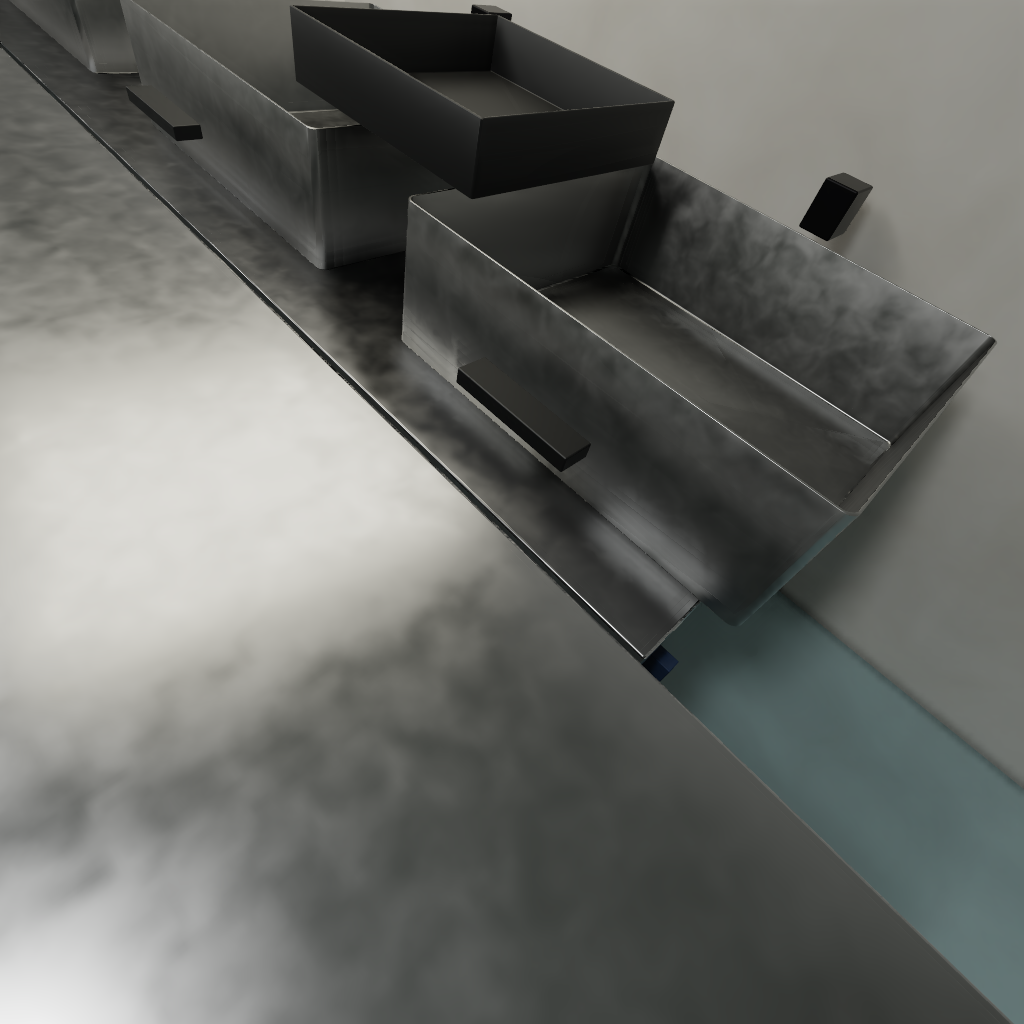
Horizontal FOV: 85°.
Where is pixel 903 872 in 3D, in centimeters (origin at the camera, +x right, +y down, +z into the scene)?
(104.2, 96.0, 148.4)

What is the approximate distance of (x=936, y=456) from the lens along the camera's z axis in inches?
57.72

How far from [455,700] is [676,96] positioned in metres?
1.700

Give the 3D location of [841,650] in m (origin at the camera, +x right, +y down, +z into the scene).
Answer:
(1.125, 0.473, 1.903)

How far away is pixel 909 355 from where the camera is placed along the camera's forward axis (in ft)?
4.015

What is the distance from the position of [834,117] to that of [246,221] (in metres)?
1.440

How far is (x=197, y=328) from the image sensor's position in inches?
34.11

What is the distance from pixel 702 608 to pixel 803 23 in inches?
61.84

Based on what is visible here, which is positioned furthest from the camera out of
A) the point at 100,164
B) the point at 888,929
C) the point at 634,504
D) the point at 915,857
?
the point at 915,857

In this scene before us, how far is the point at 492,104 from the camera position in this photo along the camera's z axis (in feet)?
4.142

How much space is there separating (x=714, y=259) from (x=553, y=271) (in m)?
0.412

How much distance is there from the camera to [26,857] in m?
0.438

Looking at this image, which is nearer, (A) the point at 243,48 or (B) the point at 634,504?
(B) the point at 634,504

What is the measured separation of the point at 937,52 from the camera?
44.70 inches

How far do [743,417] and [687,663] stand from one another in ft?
2.755

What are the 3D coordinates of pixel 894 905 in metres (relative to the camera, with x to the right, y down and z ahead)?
(0.980, 1.009, 1.429)

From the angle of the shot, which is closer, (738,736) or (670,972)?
(670,972)

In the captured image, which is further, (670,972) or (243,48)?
(243,48)

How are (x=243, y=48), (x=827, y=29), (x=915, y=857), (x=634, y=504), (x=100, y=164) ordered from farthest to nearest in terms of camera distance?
(x=243, y=48) → (x=915, y=857) → (x=827, y=29) → (x=100, y=164) → (x=634, y=504)

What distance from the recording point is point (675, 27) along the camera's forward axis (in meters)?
1.444

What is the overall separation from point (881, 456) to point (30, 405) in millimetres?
1578

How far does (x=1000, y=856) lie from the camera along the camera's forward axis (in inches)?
61.49

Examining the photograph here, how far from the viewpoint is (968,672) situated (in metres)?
1.665
